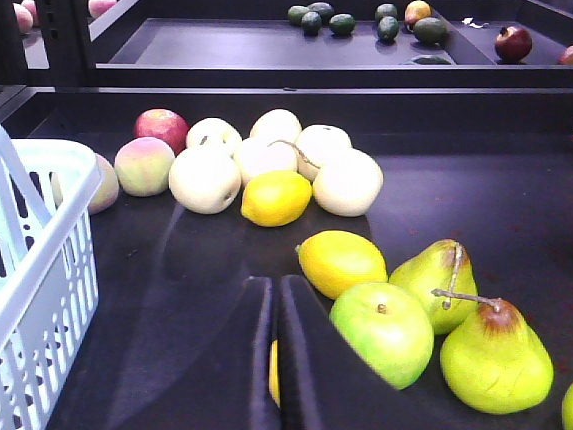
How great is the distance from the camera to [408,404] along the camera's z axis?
0.070m

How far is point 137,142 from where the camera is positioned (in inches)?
24.75

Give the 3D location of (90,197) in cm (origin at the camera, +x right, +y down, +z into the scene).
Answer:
(-14.8, -1.3, 37.2)

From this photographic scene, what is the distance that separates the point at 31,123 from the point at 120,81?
181 millimetres

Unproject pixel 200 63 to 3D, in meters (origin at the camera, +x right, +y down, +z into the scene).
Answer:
(-0.198, -0.349, 1.121)

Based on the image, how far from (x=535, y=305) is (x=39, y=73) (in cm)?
83.6

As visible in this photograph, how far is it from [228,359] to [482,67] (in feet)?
3.046

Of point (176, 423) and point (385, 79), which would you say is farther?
point (385, 79)

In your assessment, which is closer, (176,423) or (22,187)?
(176,423)

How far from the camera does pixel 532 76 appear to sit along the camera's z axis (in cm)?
89.1

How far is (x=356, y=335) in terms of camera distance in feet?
1.216

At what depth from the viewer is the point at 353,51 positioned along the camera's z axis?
4.054 ft

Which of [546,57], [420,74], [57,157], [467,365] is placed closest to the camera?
[467,365]

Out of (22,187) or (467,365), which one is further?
(467,365)

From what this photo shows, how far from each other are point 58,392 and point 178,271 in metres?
0.171

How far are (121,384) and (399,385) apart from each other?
21.6 centimetres

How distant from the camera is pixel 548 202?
65.4cm

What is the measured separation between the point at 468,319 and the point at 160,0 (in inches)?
55.08

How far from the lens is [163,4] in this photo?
145.9 centimetres

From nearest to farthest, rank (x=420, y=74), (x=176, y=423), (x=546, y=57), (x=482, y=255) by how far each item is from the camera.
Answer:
(x=176, y=423) → (x=482, y=255) → (x=420, y=74) → (x=546, y=57)

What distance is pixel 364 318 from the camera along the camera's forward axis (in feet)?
1.235

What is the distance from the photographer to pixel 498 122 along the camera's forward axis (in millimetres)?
826

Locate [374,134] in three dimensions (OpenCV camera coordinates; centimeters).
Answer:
(14.6, -13.4, 82.3)
